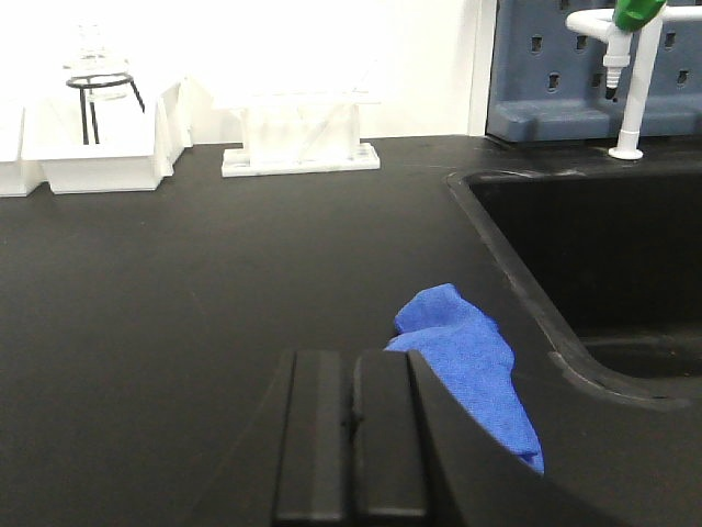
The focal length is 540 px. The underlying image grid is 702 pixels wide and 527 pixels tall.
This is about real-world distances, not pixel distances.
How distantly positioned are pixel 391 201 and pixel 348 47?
312mm

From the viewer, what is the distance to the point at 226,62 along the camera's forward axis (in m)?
0.832

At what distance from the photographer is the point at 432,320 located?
386mm

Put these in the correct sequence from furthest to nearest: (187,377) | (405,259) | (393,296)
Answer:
1. (405,259)
2. (393,296)
3. (187,377)

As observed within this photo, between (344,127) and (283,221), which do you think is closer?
(283,221)

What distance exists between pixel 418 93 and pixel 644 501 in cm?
70.0

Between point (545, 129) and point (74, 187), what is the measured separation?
645 millimetres

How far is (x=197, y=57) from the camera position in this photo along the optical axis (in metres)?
0.826

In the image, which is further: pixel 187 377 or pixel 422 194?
pixel 422 194

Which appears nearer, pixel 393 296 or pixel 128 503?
pixel 128 503

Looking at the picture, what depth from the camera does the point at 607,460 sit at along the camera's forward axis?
1.020 feet

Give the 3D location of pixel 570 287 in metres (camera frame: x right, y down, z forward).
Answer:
(0.319, 0.060, 0.799)

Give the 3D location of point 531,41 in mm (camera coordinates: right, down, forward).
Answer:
(269, -307, 824)

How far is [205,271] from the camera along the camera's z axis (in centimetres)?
51.0

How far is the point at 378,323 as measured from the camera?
432mm

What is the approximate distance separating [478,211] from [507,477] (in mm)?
569

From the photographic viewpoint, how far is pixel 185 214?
2.060ft

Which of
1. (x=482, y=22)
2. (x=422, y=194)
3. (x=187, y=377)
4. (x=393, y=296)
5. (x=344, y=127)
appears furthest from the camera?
(x=482, y=22)

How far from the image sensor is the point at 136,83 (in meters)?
0.726

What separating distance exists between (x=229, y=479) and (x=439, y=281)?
0.424 metres

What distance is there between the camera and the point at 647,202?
29.50 inches

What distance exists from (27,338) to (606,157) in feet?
2.384

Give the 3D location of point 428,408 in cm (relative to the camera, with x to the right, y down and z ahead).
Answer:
(1.3, 2.7, 9.0)
